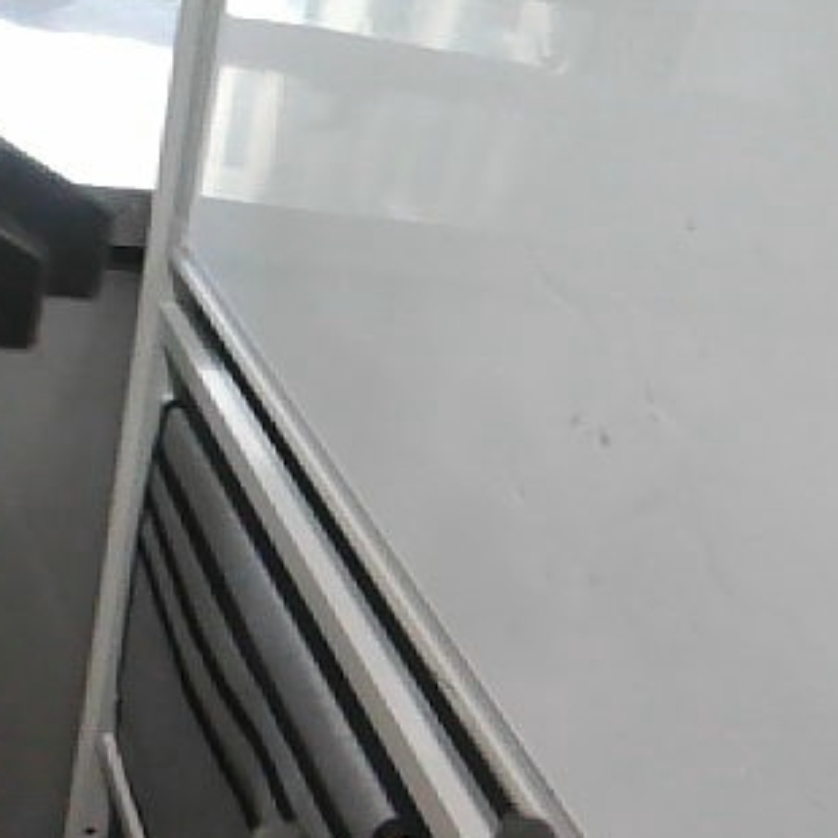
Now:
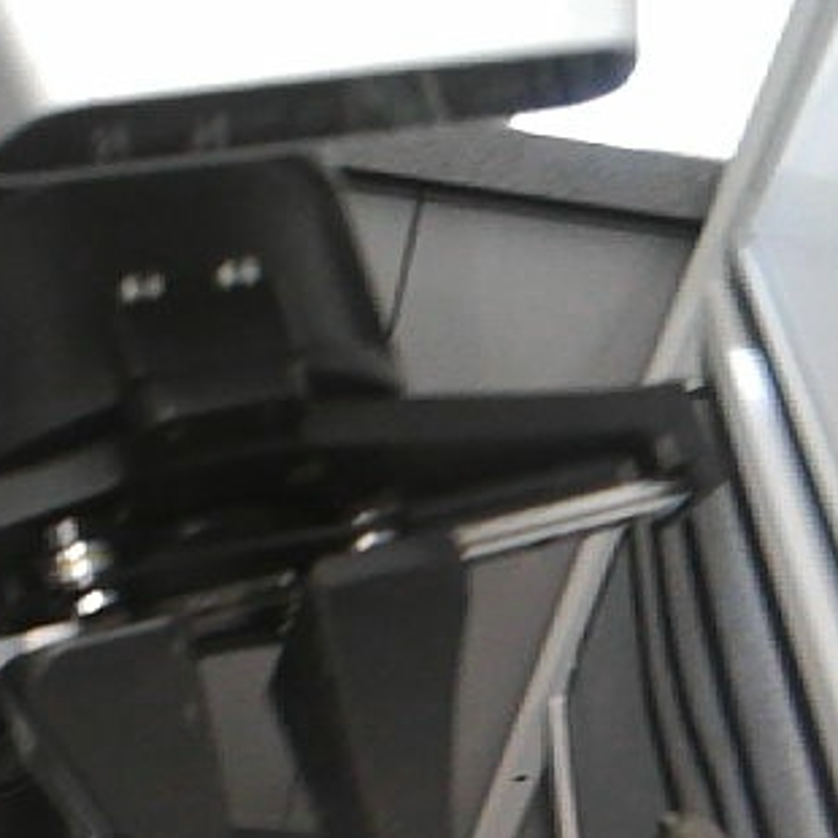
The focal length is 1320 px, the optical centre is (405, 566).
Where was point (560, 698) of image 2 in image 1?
[111, 733]
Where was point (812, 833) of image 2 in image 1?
[337, 732]
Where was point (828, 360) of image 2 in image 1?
[269, 331]
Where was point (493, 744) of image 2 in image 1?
[54, 804]
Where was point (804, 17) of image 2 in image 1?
[190, 52]
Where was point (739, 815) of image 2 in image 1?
[278, 748]
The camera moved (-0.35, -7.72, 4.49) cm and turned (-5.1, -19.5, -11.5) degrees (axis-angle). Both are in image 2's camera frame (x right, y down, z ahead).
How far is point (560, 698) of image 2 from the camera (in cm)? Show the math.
Match in image 1: (111, 733)
Lens distortion: small
Corrected for the turn = (111, 733) rotated by (5.1, 19.5, 11.5) degrees = (548, 597)
Disparity in y = 597 - 698 = -101 px
Pixels from centre = 597 - 566 = 31 px
Depth = (focal length · move down - pixels from centre · move ahead) / disparity = (1320 · (-7.72) - 31 · 4.49) / (-101) = (-10190.4 - 139.19) / (-101) = -10329.59 / (-101) = 102.3 cm
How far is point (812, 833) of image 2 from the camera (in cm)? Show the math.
Match in image 1: (337, 732)
Lens distortion: small
Corrected for the turn = (337, 732) rotated by (5.1, 19.5, 11.5) degrees = (772, 646)
Disparity in y = 646 - 833 = -187 px
Pixels from centre = 646 - 566 = 80 px
Depth = (focal length · move down - pixels from centre · move ahead) / disparity = (1320 · (-7.72) - 80 · 4.49) / (-187) = (-10190.4 - 359.2) / (-187) = -10549.6 / (-187) = 56.4 cm
